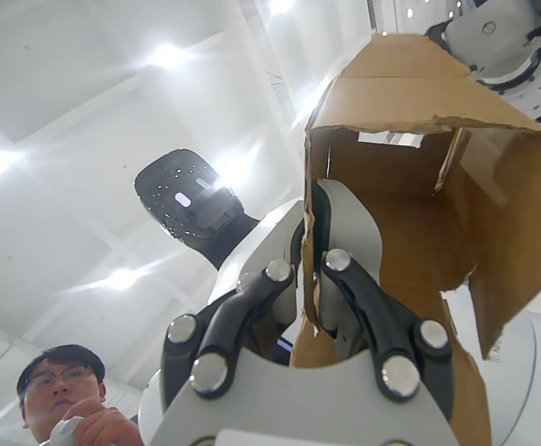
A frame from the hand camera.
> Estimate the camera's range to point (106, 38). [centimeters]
Roughly 302.3 centimeters.
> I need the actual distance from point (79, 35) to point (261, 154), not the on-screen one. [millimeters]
They're about 2723 millimeters apart.
